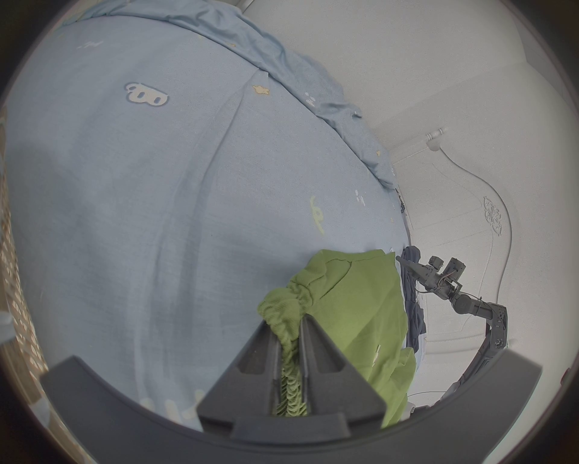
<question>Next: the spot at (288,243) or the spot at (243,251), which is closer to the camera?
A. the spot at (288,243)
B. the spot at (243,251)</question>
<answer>B.</answer>
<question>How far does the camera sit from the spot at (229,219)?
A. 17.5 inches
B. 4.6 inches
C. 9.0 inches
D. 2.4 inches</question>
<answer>B.</answer>
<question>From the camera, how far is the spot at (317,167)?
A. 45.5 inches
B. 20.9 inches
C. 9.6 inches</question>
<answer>C.</answer>
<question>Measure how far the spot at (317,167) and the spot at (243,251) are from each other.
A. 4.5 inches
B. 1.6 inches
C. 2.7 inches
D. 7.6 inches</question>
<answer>D.</answer>
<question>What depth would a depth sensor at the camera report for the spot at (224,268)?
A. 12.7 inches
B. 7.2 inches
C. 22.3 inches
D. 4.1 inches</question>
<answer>D.</answer>
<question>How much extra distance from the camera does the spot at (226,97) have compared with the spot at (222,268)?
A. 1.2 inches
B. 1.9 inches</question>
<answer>B.</answer>
